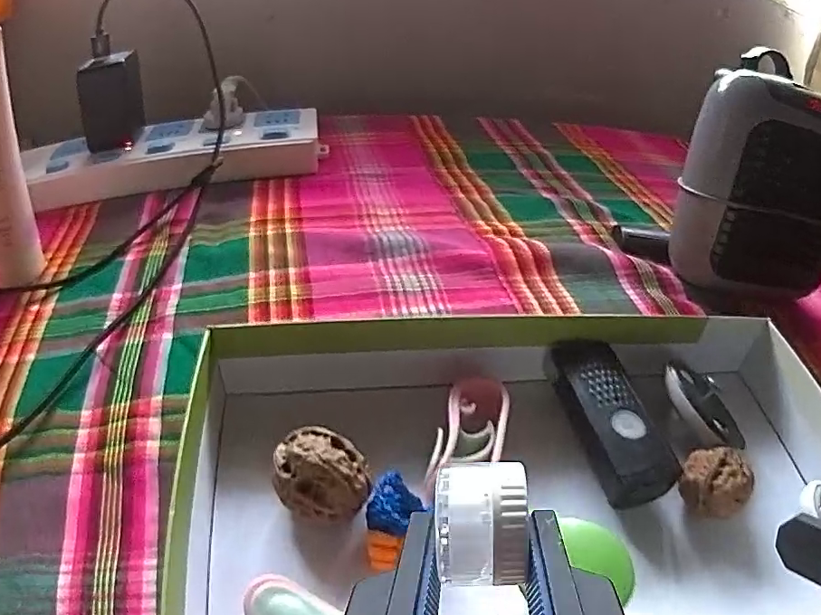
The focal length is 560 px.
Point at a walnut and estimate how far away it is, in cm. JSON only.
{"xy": [322, 476], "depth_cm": 15.8}
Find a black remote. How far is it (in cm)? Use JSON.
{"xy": [634, 464], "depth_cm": 18.3}
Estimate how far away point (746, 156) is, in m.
0.245
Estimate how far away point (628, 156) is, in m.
0.465
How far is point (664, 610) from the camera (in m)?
0.169
